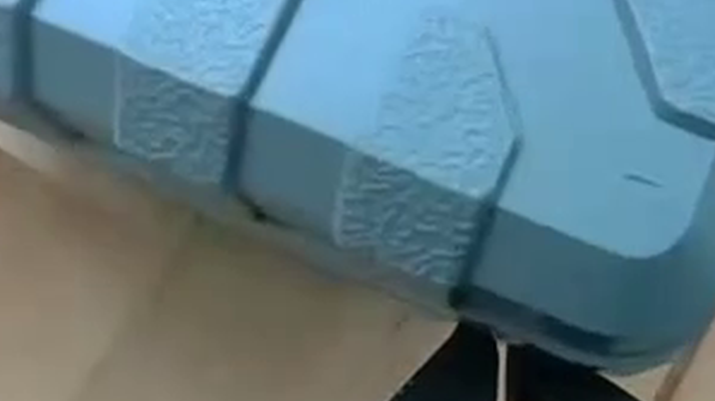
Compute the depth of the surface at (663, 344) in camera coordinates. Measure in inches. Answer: about 3 inches
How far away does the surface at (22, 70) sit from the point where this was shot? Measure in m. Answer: about 0.09 metres
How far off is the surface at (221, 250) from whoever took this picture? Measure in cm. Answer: about 15 centimetres
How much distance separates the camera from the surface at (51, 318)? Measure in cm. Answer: about 15 centimetres
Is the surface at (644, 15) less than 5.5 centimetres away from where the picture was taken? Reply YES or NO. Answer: NO
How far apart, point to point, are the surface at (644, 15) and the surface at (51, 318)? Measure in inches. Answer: about 5 inches
